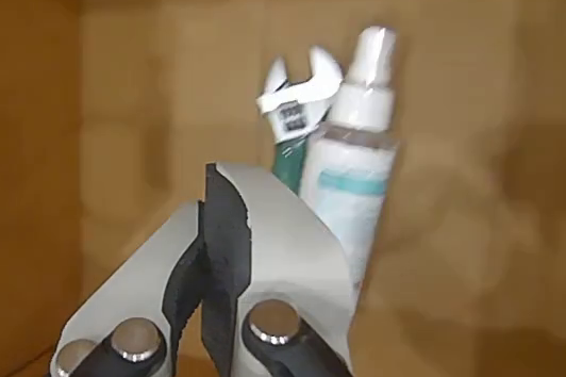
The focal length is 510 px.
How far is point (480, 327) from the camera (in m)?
0.24
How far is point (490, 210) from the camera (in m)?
0.23
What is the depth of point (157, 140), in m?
0.30
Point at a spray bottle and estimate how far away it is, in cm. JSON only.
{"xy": [350, 159], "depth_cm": 22.3}
